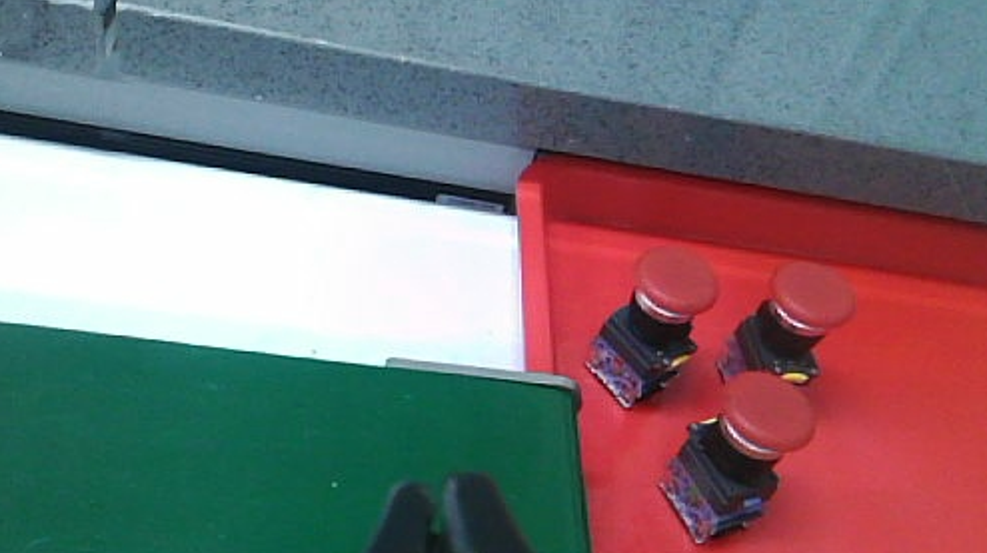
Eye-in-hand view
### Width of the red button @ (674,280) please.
~3.7 cm

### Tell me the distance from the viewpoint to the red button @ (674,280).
~42.9 cm

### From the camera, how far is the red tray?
~46.7 cm

